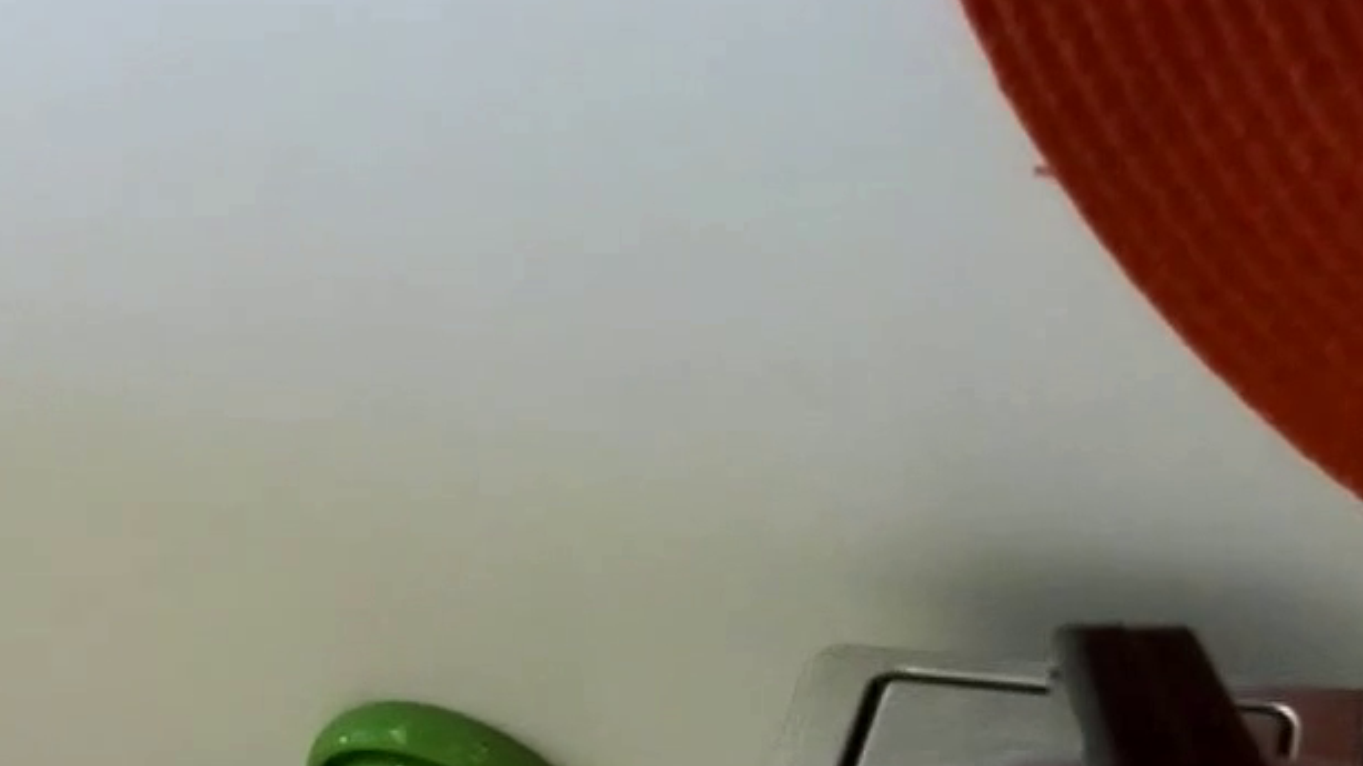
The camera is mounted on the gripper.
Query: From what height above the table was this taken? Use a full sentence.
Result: The camera is 186 millimetres above the table.
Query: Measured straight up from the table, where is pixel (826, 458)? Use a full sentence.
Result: Measured up from the table, pixel (826, 458) is at 0 millimetres.
